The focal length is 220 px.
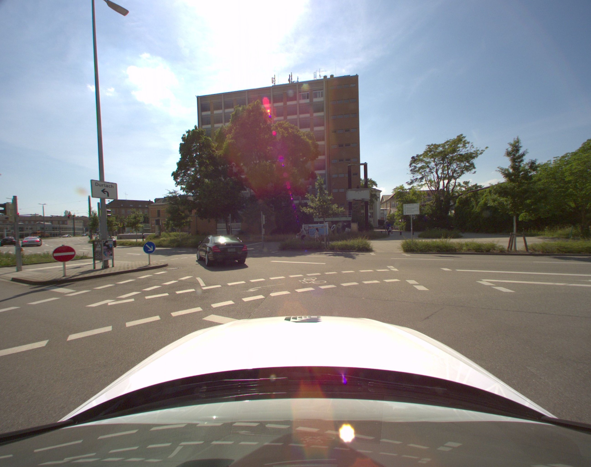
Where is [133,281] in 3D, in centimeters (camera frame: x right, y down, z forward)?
(-561, 164, 749)

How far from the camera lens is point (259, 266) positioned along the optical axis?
993 cm

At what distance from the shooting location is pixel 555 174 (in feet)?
59.1

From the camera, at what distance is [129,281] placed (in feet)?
24.5

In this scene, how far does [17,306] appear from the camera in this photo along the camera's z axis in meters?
4.92

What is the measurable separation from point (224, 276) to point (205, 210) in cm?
2603

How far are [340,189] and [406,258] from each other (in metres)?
44.8

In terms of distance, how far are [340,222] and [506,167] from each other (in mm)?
16568

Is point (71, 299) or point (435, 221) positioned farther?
point (435, 221)

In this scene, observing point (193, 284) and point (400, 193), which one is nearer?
point (193, 284)

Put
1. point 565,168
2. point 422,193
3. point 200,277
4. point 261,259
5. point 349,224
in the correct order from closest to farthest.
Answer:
1. point 200,277
2. point 261,259
3. point 565,168
4. point 349,224
5. point 422,193

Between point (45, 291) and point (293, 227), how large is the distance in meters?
30.6

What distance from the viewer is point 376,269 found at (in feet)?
28.5

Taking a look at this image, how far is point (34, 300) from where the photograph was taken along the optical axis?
5509mm

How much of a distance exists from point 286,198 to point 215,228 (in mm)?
24109

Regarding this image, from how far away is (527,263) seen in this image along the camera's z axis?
960 cm

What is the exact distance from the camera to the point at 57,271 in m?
9.97

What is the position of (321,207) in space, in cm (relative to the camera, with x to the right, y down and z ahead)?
(172, -194, 1748)

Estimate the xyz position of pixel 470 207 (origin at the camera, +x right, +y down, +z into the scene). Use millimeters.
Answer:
(25149, -3579, 32447)

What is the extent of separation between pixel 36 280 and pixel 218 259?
5.84 meters

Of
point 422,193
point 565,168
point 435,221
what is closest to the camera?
point 565,168

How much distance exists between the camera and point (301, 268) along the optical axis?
9.23m

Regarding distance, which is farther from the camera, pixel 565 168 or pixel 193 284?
pixel 565 168
